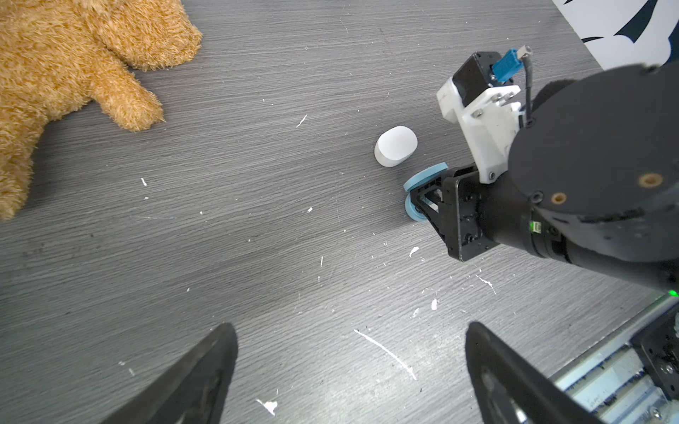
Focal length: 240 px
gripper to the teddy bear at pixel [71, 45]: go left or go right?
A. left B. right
A.
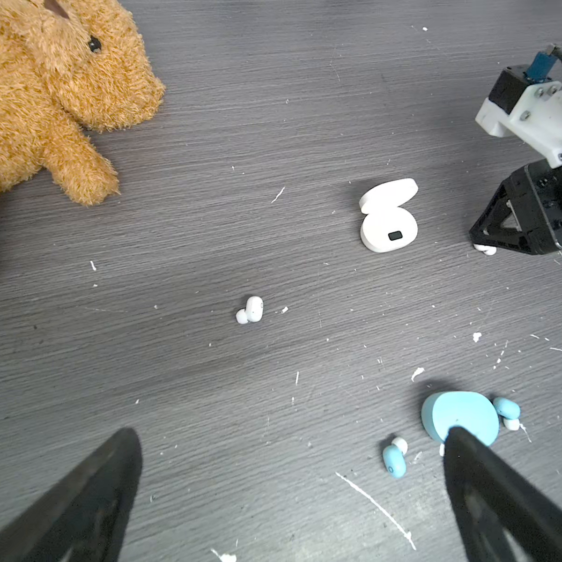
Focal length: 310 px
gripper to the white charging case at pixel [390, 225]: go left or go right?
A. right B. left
A.
